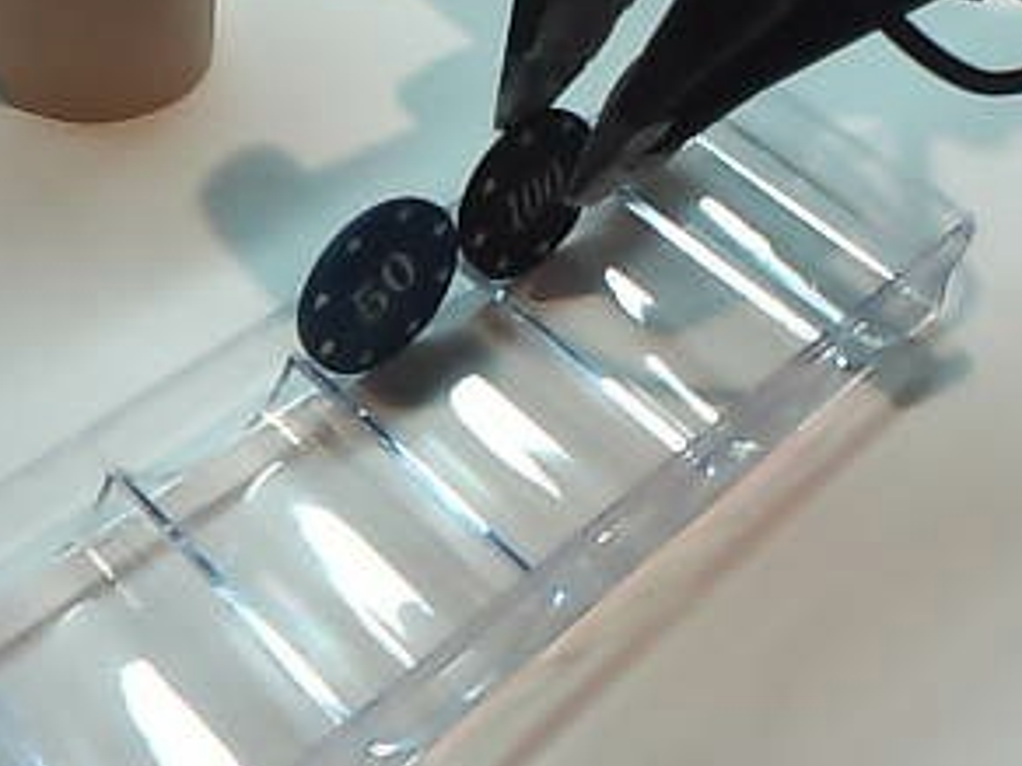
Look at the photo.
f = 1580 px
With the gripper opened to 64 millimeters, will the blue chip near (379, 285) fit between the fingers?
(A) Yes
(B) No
A
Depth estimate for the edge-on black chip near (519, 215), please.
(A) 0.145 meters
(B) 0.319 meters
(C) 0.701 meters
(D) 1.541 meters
B
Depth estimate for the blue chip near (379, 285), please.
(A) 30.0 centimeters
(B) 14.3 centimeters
A
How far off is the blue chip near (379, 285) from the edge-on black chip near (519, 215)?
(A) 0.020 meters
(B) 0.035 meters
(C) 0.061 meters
B
